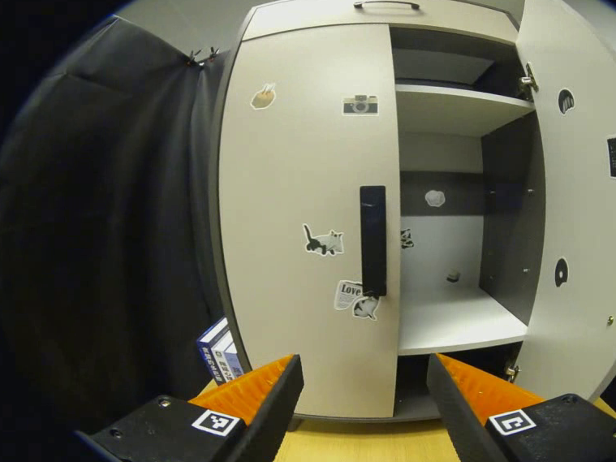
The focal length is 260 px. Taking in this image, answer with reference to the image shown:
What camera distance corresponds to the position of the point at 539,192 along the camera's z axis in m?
0.286

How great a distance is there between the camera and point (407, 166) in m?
0.575

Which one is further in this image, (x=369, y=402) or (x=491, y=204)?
(x=491, y=204)

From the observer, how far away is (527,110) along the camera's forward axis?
0.276 m

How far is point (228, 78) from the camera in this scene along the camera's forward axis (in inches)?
13.13

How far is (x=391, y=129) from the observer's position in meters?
0.297

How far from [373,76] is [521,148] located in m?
0.304

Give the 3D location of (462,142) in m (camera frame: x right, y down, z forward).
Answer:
(0.369, -0.262, 0.530)

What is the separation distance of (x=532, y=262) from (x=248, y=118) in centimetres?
52.2

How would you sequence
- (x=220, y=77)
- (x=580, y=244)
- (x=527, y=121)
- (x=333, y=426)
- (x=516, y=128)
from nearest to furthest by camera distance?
(x=580, y=244)
(x=527, y=121)
(x=516, y=128)
(x=333, y=426)
(x=220, y=77)

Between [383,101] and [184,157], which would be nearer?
[383,101]

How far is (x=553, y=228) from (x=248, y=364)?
1.821ft

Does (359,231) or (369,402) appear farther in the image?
(369,402)

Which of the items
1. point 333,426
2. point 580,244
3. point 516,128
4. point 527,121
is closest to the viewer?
point 580,244

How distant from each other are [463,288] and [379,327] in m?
0.371

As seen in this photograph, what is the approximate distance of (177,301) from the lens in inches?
30.91

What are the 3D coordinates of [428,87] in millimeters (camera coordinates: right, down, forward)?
(170, -260, 313)

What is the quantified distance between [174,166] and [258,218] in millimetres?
641

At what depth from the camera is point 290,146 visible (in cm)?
32.8

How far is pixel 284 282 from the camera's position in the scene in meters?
0.354

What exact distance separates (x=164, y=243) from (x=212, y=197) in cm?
53.6

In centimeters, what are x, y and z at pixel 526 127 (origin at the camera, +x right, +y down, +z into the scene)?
(35.9, -21.8, 29.6)

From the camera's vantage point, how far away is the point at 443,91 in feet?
1.011
